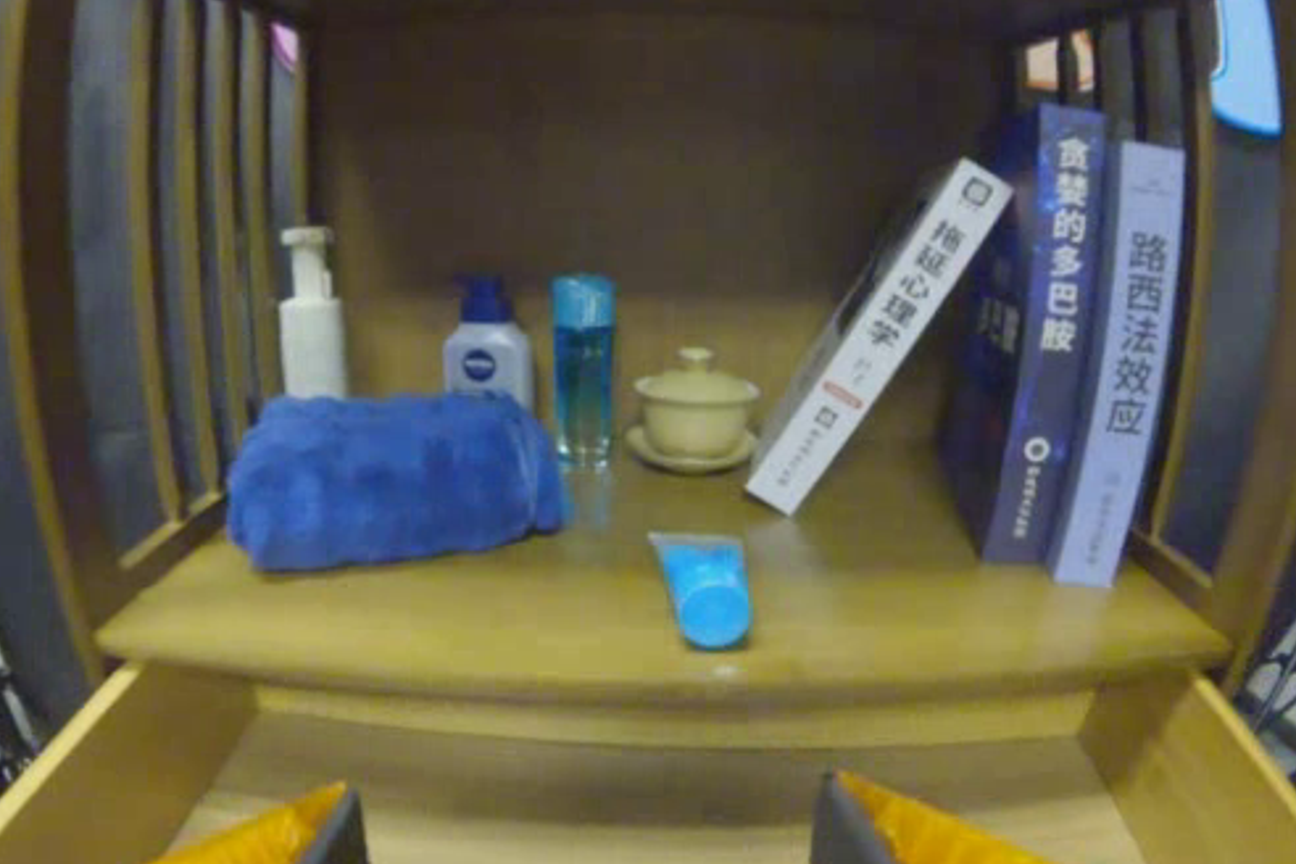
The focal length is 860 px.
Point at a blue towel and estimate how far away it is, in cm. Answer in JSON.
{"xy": [375, 483], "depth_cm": 41.4}
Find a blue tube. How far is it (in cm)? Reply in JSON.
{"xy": [702, 562], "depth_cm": 37.9}
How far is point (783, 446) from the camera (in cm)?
49.2
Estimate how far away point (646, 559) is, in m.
0.443
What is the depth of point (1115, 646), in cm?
33.8
